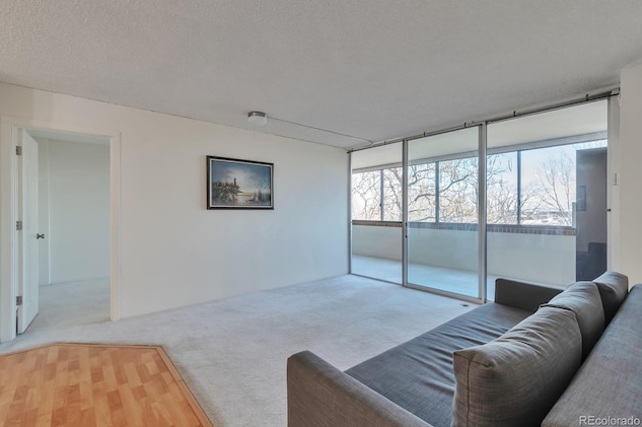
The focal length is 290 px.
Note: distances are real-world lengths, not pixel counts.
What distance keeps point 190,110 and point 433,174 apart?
3.35m

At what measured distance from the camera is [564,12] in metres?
1.69

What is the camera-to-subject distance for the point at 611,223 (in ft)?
9.16

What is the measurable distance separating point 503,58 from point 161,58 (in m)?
2.60

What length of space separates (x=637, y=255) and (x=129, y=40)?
4136 millimetres

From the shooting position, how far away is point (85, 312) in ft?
11.1

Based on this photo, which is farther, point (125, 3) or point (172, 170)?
point (172, 170)

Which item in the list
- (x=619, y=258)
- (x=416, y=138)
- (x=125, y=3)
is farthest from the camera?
(x=416, y=138)

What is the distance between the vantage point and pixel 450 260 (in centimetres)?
411

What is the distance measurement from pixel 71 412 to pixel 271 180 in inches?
128

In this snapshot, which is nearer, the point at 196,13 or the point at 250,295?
the point at 196,13

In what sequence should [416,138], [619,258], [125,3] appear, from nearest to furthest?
1. [125,3]
2. [619,258]
3. [416,138]

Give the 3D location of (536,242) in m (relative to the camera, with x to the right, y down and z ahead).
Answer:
(2.67, 0.37, 3.61)

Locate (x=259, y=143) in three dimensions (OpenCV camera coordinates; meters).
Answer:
(-0.92, -1.03, 4.29)

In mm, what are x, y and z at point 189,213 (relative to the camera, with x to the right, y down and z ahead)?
(-1670, 1, 3666)

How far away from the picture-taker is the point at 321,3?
1.61m

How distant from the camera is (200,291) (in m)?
3.75

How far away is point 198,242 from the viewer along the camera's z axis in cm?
374

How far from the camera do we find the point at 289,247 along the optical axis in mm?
4644

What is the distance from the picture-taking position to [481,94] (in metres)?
2.89

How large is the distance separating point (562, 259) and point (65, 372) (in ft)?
16.2

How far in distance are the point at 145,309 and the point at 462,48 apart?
401 centimetres

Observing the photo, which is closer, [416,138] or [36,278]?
[36,278]
